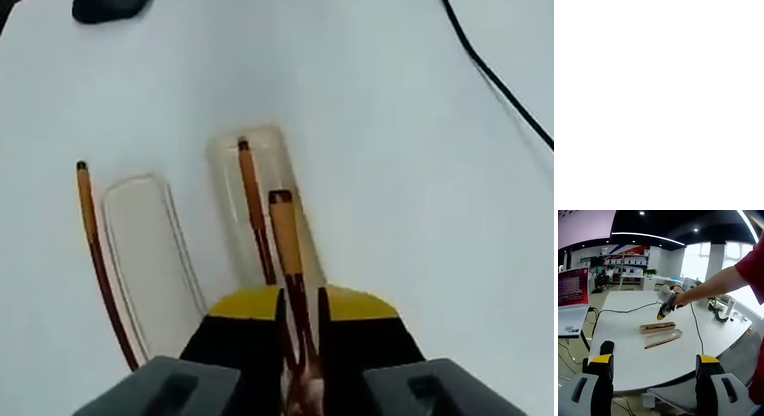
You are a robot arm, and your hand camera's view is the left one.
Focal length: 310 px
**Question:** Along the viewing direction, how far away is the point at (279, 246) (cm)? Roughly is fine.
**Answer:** 19

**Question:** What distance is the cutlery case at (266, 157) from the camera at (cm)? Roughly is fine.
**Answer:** 21

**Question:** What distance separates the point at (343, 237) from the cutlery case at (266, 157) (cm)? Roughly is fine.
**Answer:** 7

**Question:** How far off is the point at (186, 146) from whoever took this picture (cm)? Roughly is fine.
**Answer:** 21

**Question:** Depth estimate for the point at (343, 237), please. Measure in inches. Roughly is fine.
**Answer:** 8

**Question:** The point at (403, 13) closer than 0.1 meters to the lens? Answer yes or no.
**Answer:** No.

